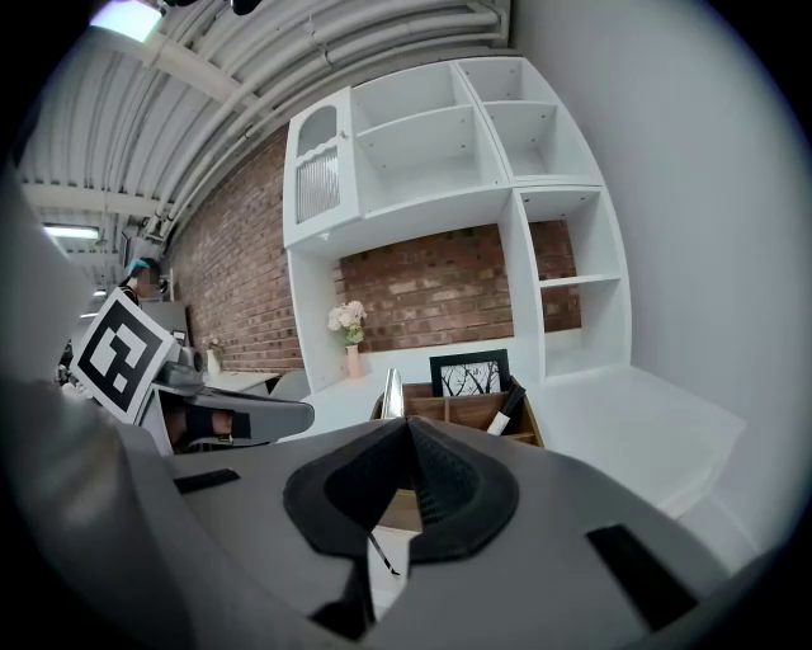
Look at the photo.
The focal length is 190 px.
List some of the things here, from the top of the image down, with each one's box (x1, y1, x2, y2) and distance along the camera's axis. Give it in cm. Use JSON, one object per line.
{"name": "white flower bouquet", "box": [327, 301, 367, 345], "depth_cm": 62.8}
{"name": "pink vase", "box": [346, 345, 363, 378], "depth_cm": 72.8}
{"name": "black framed tree picture", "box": [430, 349, 510, 396], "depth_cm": 25.9}
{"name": "gray chair", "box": [270, 369, 311, 401], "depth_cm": 83.9}
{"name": "wooden organizer box", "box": [370, 383, 543, 447], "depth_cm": 22.3}

